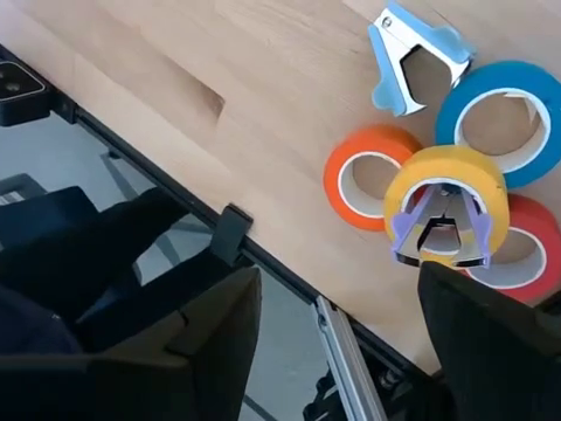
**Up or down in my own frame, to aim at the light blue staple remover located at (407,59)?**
Go up to aim at the light blue staple remover located at (407,59).

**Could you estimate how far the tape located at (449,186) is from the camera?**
188mm, roughly.

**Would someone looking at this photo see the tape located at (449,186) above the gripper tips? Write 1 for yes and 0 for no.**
1.

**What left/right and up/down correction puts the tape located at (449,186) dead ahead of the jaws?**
The offset is 62mm to the right and 2mm up.

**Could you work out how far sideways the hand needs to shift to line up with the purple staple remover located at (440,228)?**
About 59mm to the right.

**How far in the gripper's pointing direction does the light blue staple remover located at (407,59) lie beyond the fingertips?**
Looks like 130mm.

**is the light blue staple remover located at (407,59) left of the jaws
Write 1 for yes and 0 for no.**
0

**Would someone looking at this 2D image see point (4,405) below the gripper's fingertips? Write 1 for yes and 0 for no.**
1.

